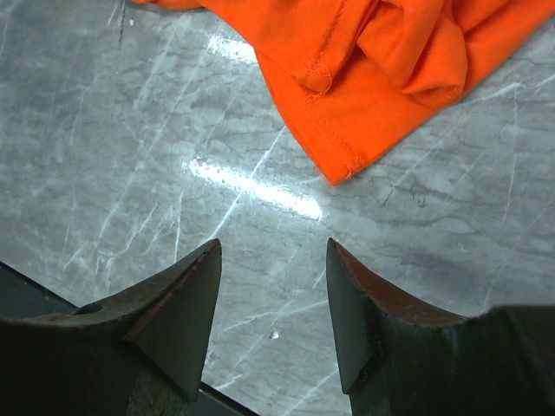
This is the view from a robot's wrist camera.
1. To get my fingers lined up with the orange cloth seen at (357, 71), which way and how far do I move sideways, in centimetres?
Right 4.5 cm
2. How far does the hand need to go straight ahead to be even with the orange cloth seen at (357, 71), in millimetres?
94 mm
